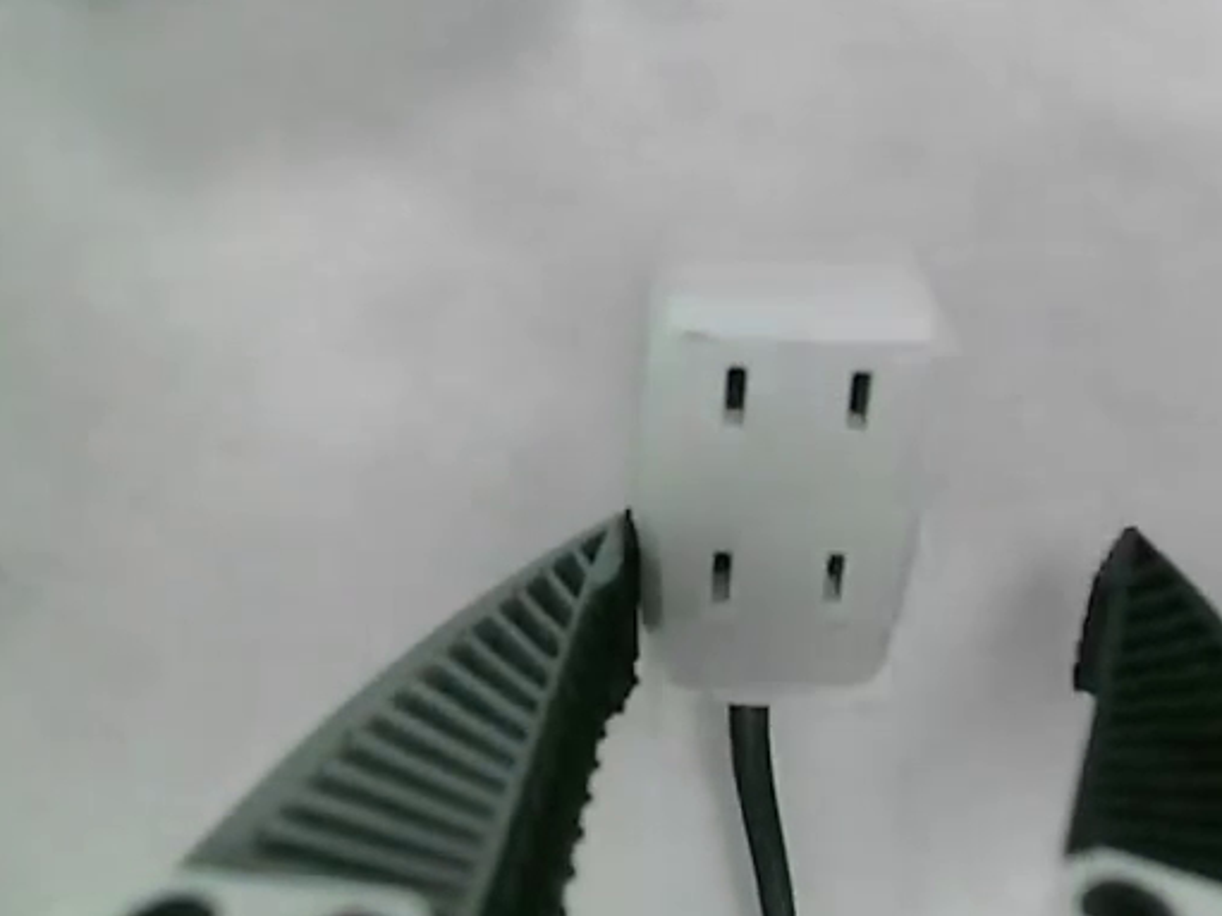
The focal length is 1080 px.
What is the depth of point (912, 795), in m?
0.154
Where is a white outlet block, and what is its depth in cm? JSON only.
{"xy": [783, 479], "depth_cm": 11.3}
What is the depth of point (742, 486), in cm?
11.4
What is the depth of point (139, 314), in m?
0.124
